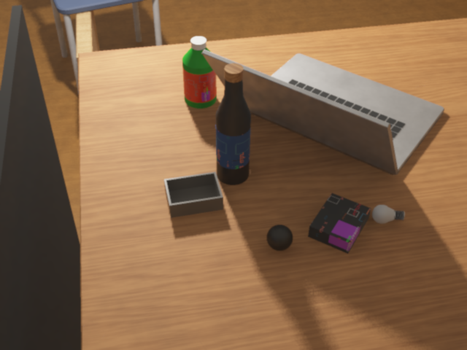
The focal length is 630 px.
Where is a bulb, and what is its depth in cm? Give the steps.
Location: (387, 214)
Edge pixels: (372, 214), (404, 214)
Size in pixels = 404 - 372 = 32 px
Physical size ~ 5.4 cm
Distance from the camera = focal length * physical size / size in pixels = 630 * 5.4 / 32 = 106.3 cm
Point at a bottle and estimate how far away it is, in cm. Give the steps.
Location: (233, 130)
Edge pixels: (216, 124), (250, 124)
Size in pixels = 250 - 216 = 34 px
Physical size ~ 5.8 cm
Distance from the camera = focal length * physical size / size in pixels = 630 * 5.8 / 34 = 107.5 cm
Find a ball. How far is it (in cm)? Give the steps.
Location: (279, 238)
Edge pixels: (266, 237), (292, 237)
Size in pixels = 292 - 266 = 26 px
Physical size ~ 4.2 cm
Distance from the camera = focal length * physical size / size in pixels = 630 * 4.2 / 26 = 101.8 cm
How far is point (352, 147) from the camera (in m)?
1.145
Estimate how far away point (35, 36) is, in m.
3.263
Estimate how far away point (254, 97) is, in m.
1.180
